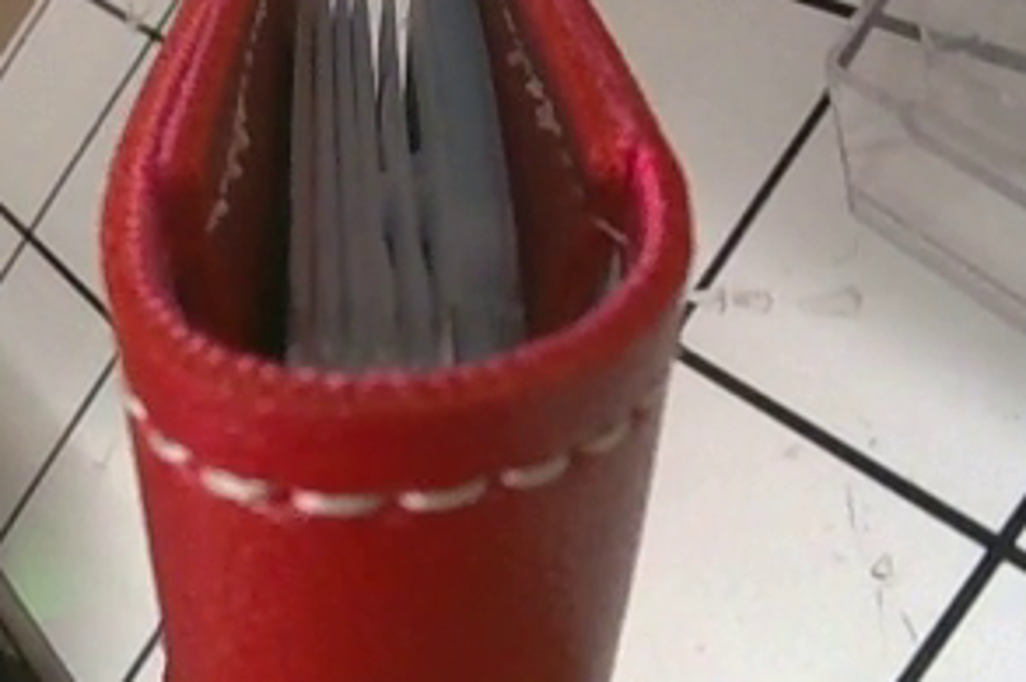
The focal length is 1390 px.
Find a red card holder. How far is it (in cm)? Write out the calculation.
Pixel: (393, 554)
Endpoints: (141, 484), (646, 484)
Apparent size = 646 - 141 = 505 px
Physical size: about 1.7 cm
Distance from the camera = focal length * physical size / apparent size = 1390 * 1.7 / 505 = 4.7 cm
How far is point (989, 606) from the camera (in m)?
0.287
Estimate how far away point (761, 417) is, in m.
0.337
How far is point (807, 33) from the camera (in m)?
0.370
